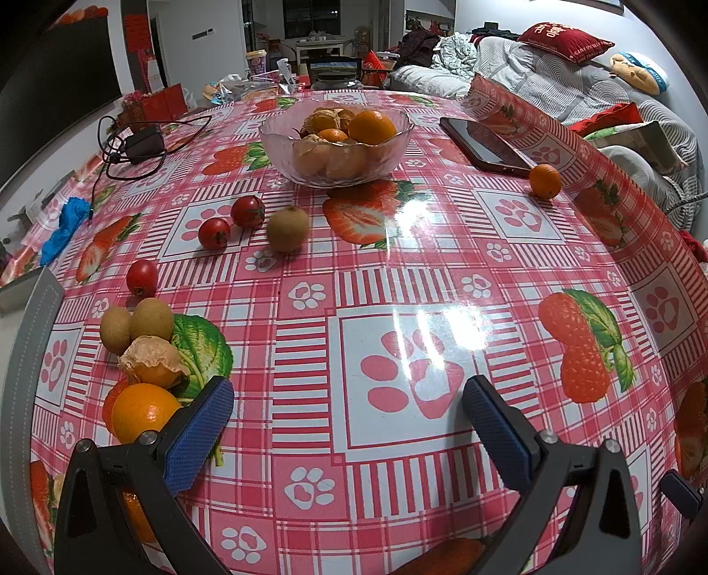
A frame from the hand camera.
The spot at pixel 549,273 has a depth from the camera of 15.1 centimeters.
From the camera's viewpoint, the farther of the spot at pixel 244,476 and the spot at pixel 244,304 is the spot at pixel 244,304.
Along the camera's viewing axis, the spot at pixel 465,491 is 8.4 centimeters out.
